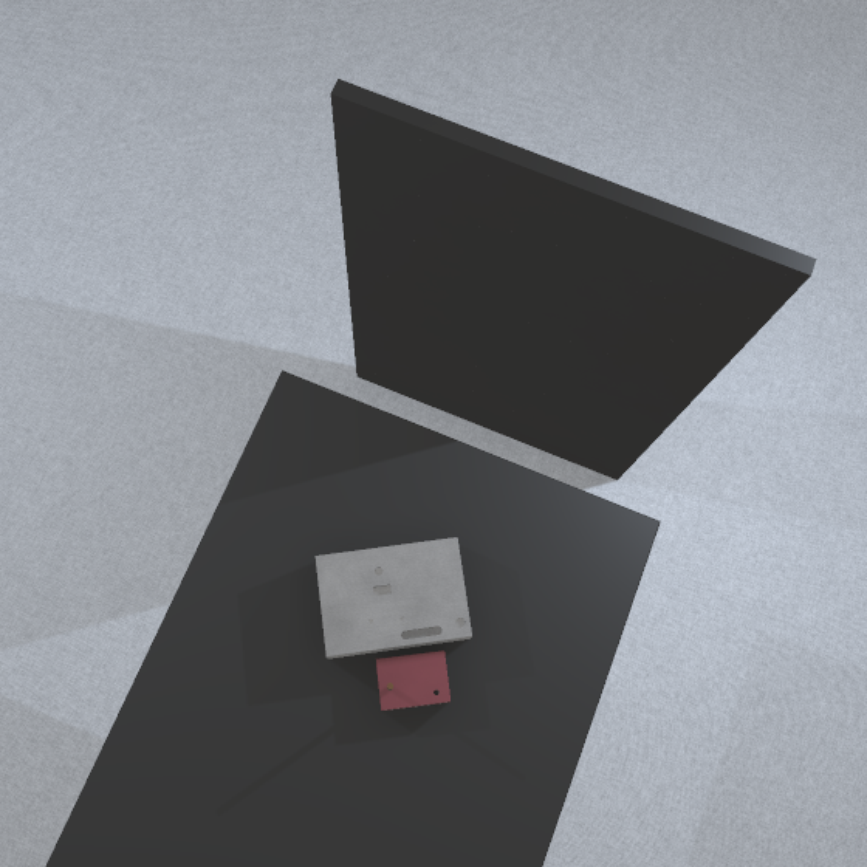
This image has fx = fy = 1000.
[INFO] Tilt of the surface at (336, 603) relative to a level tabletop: 0°
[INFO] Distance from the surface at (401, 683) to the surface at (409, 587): 10.9 cm
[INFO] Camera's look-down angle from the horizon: 74°
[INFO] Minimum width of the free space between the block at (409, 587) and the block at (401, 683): 0.9 cm
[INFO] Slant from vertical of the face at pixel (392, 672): 90°
